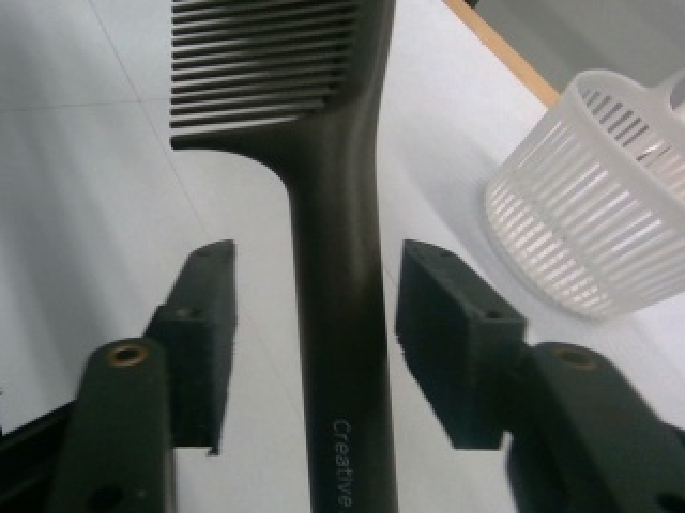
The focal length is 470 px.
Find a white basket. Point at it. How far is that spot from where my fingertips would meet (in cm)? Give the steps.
Where the fingertips would meet: pixel (312, 283), depth ≈ 11.2 cm
White basket: pixel (609, 197), depth ≈ 24.6 cm
Forward = object depth − fingertip depth = 24.6 − 11.2 = 13.4 cm
Right of the fingertips ≈ 16.9 cm
Down from the fingertips ≈ -3.8 cm
Straight-line distance = √(forward² + right² + down²) = √(13.4² + 16.9² + (-3.8)²) = 21.9 cm
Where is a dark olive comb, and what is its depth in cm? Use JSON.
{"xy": [277, 58], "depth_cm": 8.9}
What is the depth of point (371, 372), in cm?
8.3
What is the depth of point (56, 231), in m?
0.218
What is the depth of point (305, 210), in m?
0.086
